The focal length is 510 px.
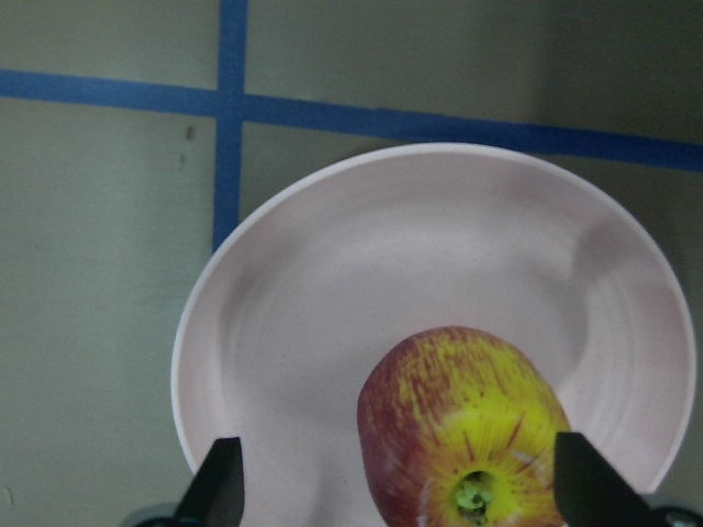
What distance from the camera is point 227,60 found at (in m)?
0.185

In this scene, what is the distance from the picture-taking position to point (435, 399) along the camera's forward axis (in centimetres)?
15.4

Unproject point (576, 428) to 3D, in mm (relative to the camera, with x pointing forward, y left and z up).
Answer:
(220, -95, -72)

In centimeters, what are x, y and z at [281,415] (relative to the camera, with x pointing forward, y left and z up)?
(22.2, 3.3, -6.7)

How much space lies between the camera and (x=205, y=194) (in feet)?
0.656

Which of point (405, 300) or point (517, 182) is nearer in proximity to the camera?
point (517, 182)

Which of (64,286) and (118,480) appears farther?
(118,480)

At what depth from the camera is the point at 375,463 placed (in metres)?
0.161

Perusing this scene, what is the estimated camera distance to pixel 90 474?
24.2cm

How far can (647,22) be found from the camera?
0.178m

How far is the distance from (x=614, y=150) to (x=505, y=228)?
0.050 metres

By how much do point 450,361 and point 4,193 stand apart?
0.185 m

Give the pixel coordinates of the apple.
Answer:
(468, 427)

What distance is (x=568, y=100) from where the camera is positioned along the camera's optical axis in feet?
0.611

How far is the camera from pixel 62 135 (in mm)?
194

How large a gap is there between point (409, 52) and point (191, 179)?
0.312 feet

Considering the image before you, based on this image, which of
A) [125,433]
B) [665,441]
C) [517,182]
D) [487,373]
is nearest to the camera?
[487,373]

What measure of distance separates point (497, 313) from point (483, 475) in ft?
0.241
